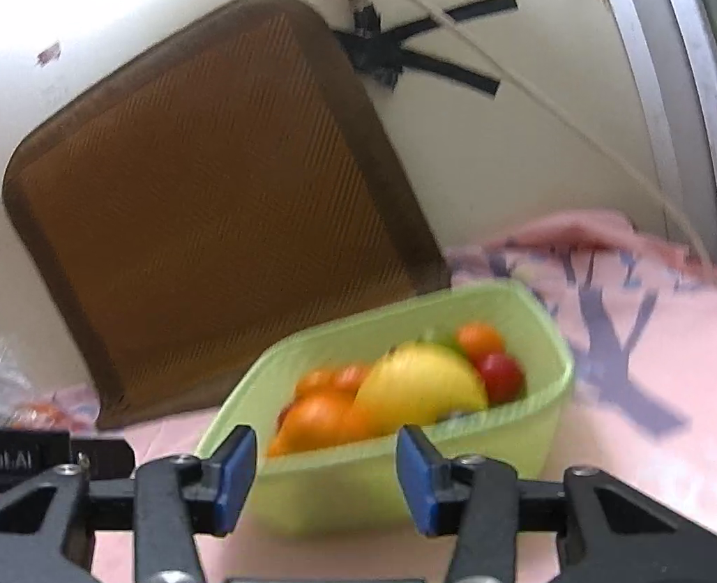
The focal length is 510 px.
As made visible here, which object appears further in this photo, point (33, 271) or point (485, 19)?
point (33, 271)

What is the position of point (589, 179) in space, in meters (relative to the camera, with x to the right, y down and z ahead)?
(0.233, -0.114, 0.481)

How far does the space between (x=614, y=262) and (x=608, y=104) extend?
0.559 ft

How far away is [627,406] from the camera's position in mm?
238

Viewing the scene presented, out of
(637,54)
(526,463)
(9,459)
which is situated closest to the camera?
(9,459)

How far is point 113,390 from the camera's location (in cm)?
52.6

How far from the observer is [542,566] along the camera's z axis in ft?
0.54

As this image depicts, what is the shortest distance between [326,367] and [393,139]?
23.4 centimetres

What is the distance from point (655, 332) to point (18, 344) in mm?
646

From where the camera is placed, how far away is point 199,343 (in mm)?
505

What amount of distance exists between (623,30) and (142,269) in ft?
1.80

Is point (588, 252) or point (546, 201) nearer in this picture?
point (588, 252)

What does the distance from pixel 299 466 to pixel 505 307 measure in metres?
0.18

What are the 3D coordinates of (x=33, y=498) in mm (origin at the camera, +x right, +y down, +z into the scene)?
(-55, 35, 71)

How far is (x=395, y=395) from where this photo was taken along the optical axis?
0.23m

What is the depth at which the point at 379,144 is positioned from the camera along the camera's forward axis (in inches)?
17.98

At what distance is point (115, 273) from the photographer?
0.49 meters

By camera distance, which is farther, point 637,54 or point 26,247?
point 26,247

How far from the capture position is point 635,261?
0.41 m

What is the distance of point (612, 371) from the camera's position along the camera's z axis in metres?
0.27

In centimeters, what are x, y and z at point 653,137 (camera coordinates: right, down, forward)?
(30.7, -16.1, 46.0)

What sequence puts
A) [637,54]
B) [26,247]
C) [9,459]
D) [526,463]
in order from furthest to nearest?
[26,247] → [637,54] → [526,463] → [9,459]

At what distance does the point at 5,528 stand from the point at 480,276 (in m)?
0.44
